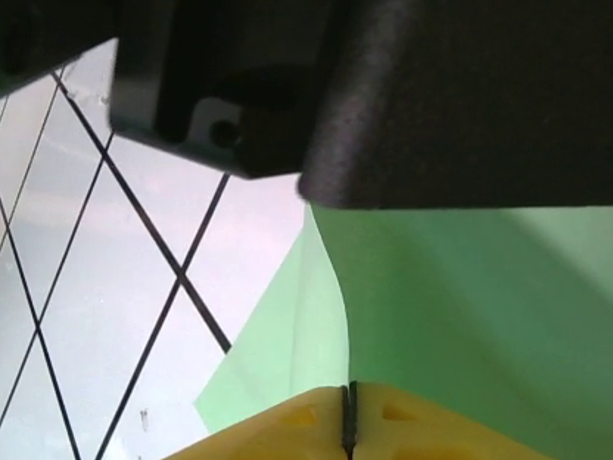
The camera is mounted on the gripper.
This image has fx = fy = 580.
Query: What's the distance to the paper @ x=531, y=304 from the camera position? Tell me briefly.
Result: 110 millimetres, roughly.
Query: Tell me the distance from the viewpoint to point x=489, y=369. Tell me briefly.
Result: Roughly 116 millimetres from the viewpoint.
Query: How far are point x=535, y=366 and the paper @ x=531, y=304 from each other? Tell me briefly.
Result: Close to 12 millimetres.
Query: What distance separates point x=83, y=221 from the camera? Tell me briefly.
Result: Close to 283 millimetres.
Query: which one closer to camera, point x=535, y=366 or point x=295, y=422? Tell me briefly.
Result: It looks like point x=295, y=422 is nearer.
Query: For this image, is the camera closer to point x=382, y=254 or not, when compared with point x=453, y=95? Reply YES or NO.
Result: NO
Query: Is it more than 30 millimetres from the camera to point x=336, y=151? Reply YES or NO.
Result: YES
